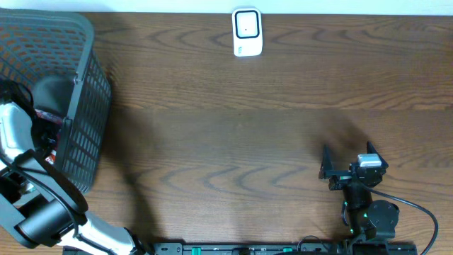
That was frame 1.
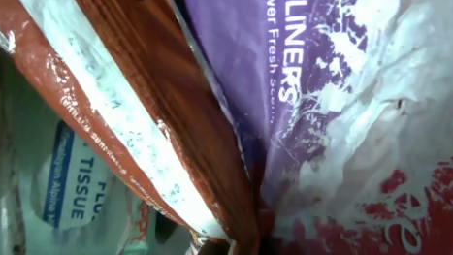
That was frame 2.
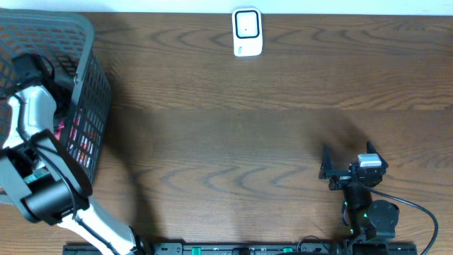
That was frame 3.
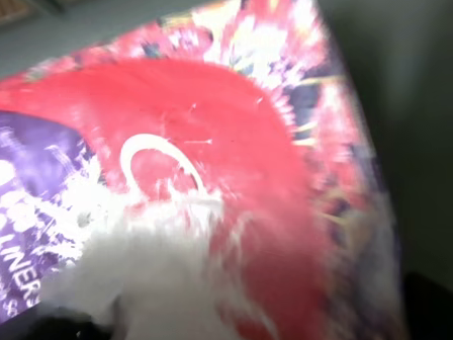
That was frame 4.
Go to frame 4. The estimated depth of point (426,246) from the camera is 0.122m.
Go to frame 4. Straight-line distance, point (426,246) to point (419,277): 0.048m.
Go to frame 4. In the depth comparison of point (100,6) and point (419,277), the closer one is point (419,277).
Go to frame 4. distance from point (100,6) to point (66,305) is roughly 0.104m
